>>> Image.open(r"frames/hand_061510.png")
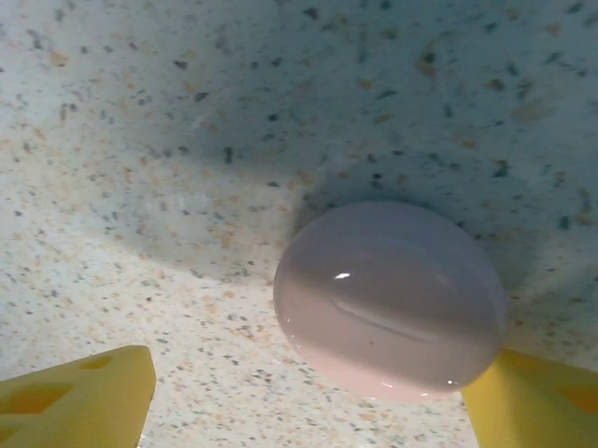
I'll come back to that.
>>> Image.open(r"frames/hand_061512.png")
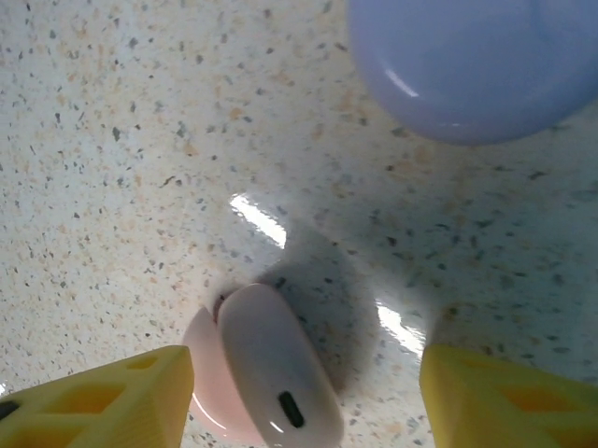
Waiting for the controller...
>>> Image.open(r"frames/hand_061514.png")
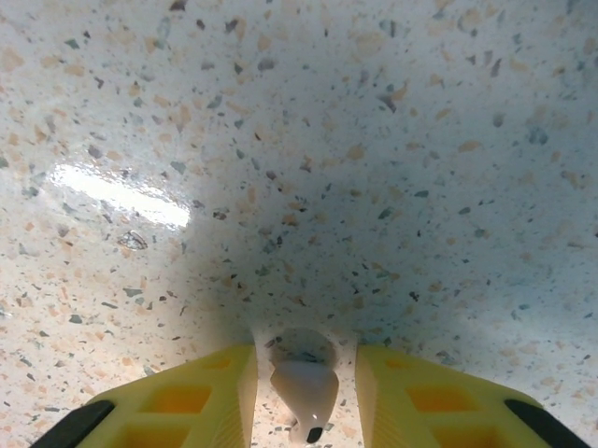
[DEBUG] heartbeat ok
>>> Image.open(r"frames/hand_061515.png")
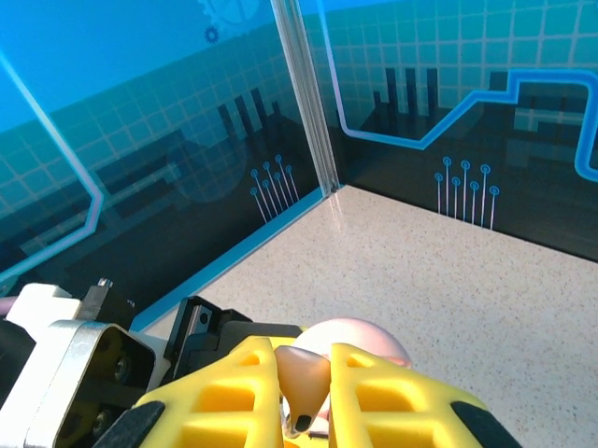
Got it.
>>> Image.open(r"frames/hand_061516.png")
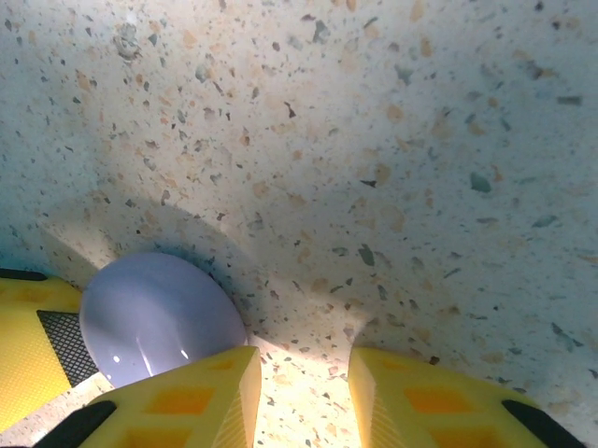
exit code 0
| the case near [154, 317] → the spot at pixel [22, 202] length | 75 mm. |
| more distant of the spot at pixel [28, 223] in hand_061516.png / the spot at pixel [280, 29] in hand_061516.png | The spot at pixel [28, 223] in hand_061516.png. |
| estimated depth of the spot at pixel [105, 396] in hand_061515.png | 122 mm. |
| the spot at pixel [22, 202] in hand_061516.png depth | 123 mm. |
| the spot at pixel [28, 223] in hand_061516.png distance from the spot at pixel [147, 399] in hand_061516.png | 97 mm. |
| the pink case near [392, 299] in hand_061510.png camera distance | 74 mm. |
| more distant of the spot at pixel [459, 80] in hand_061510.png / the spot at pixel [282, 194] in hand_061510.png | The spot at pixel [282, 194] in hand_061510.png. |
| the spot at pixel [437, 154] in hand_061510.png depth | 73 mm. |
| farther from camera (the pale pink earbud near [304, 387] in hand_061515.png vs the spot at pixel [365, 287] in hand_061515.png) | The spot at pixel [365, 287] in hand_061515.png. |
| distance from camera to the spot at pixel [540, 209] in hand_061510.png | 72 mm. |
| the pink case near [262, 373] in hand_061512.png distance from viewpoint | 84 mm. |
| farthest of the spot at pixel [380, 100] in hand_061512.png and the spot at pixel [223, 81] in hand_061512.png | The spot at pixel [223, 81] in hand_061512.png. |
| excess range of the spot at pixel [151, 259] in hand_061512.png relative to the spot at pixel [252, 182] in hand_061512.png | 24 mm. |
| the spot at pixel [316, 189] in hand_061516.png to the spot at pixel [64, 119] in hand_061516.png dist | 76 mm. |
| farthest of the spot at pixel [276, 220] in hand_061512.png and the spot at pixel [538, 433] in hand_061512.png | The spot at pixel [276, 220] in hand_061512.png. |
